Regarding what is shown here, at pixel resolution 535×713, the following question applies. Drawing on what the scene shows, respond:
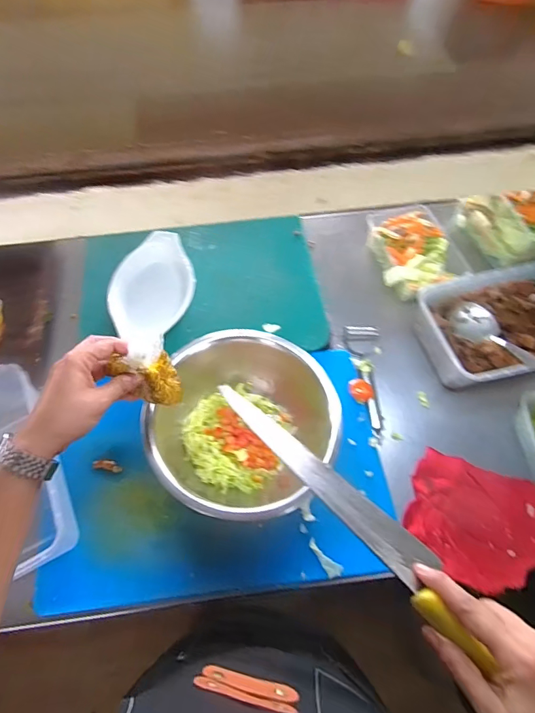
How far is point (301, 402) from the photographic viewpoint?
590 millimetres

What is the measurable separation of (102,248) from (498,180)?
0.643 m

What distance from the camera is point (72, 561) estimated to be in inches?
20.40

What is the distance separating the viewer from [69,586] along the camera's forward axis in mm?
504

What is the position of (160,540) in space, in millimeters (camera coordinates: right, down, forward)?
(-136, 230, 539)

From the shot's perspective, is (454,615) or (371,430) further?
(371,430)

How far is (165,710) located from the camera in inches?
9.37

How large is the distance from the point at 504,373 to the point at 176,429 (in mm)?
444

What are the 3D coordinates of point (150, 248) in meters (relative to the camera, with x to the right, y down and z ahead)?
(-0.195, -0.180, 0.687)

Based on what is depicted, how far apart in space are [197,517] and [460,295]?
1.688ft

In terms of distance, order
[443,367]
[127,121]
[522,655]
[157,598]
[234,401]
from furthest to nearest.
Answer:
[443,367] > [157,598] > [234,401] > [522,655] > [127,121]

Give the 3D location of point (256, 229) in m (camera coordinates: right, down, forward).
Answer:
(-0.023, -0.228, 0.756)

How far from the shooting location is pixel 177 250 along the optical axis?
693 millimetres

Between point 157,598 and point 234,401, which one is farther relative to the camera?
point 157,598

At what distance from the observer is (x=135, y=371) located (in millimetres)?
421

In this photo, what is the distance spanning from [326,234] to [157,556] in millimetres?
598

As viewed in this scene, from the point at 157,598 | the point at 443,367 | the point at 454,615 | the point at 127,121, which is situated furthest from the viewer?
the point at 443,367

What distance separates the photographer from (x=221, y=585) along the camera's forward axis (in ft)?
1.710

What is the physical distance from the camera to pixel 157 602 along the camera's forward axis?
1.684 ft

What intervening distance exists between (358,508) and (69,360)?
0.968 feet

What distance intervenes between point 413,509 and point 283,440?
271 mm

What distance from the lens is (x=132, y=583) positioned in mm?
517

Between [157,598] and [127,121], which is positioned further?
[157,598]
